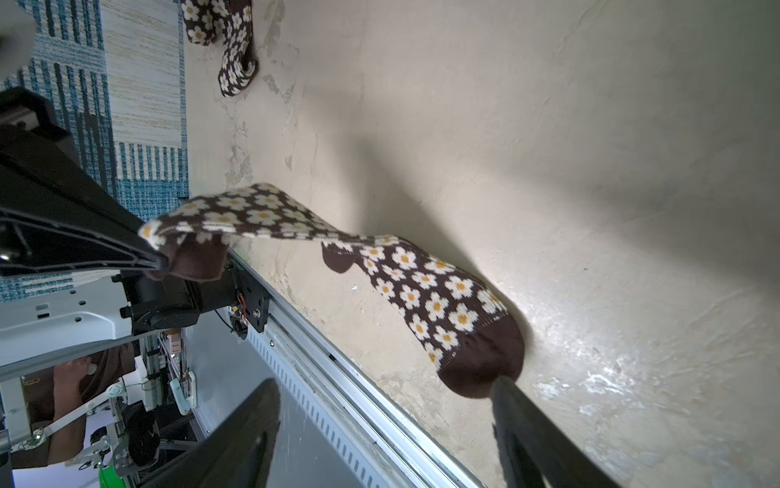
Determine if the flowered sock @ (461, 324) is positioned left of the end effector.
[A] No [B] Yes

A

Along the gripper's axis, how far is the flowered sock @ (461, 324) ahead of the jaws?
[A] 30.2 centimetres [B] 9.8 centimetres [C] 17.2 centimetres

B

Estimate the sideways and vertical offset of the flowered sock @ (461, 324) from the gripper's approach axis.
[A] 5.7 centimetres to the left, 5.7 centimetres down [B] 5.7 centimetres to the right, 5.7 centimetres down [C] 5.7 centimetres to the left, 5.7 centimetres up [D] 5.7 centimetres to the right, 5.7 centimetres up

B

